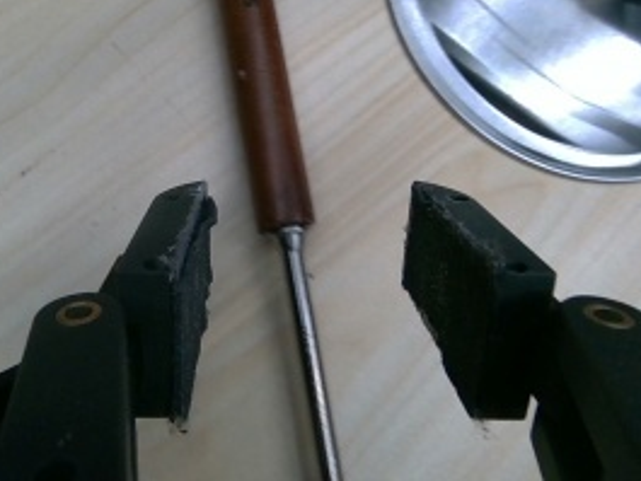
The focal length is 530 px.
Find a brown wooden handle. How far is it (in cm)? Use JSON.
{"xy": [284, 206], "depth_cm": 15.2}
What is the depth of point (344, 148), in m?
0.17
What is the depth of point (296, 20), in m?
0.18
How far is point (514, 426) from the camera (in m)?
0.16
